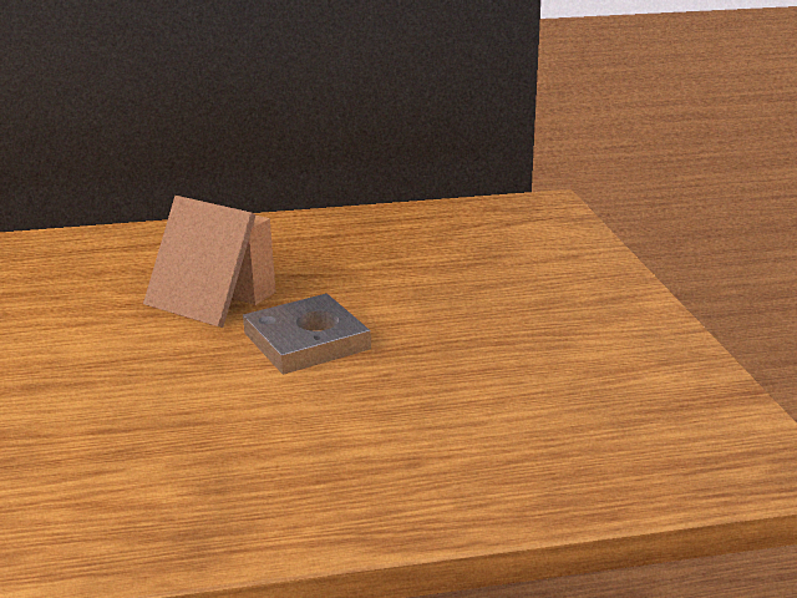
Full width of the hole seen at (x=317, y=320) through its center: 3.7 centimeters
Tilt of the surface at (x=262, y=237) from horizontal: 90°
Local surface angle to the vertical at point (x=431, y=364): 90°
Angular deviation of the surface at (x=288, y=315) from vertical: 90°
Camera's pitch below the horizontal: 27°
